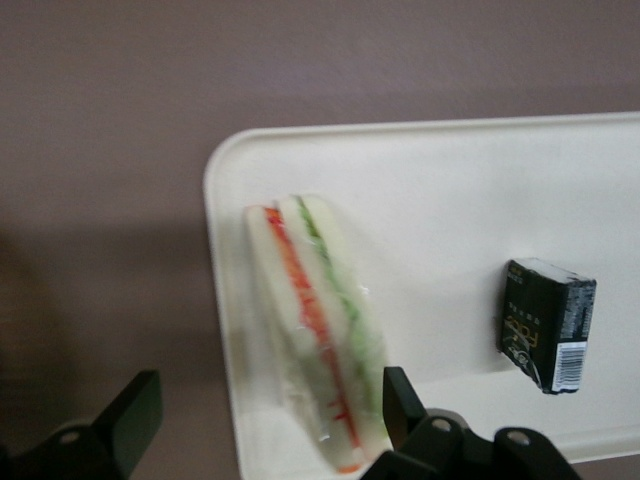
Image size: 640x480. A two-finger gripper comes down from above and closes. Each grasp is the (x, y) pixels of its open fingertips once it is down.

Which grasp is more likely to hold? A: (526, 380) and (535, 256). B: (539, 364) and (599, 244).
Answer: A

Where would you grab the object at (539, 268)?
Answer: [[513, 378], [565, 257]]

